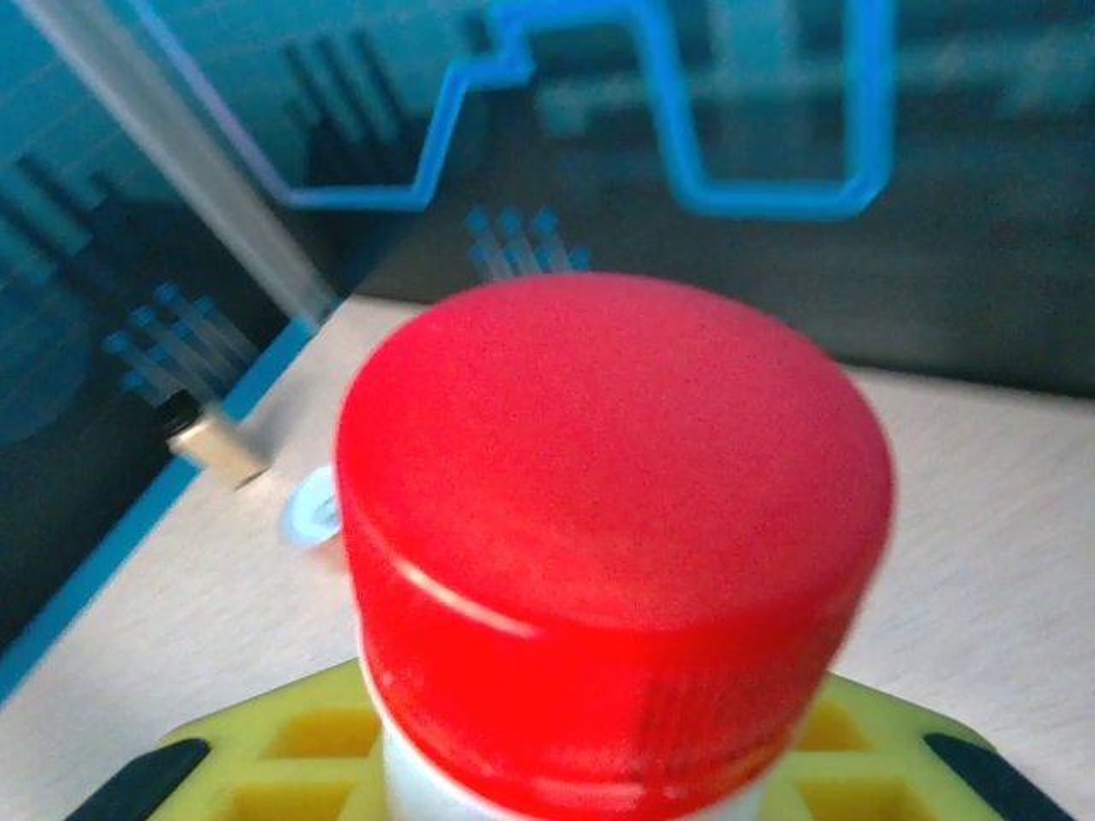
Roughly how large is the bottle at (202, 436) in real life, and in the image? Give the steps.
Physical size ≈ 10.8 cm
Opposite edges: (166, 400), (247, 481)
Size in pixels = √((247 − 166)² + (481 − 400)²) = 115 px
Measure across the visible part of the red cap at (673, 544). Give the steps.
Physical size ≈ 3.8 cm
Opposite edges: (347, 550), (883, 541)
Size in pixels = √((883 − 347)² + (550 − 541)²) = 536 px
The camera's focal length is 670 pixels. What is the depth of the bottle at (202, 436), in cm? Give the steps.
Depth = focal length × physical size ÷ size in pixels = 670 × 10.8 ÷ 115 = 62.9 cm
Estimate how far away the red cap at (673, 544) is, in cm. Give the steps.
Depth = focal length × physical size ÷ size in pixels = 670 × 3.8 ÷ 536 = 4.8 cm
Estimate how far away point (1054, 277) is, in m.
0.381
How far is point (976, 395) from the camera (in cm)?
46.3
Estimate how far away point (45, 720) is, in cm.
57.6
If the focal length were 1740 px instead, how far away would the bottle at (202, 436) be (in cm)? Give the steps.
Depth = focal length × physical size ÷ size in pixels = 1740 × 10.8 ÷ 115 = 163.4 cm
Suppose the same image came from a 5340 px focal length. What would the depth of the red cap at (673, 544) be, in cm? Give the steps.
Depth = focal length × physical size ÷ size in pixels = 5340 × 3.8 ÷ 536 = 37.9 cm
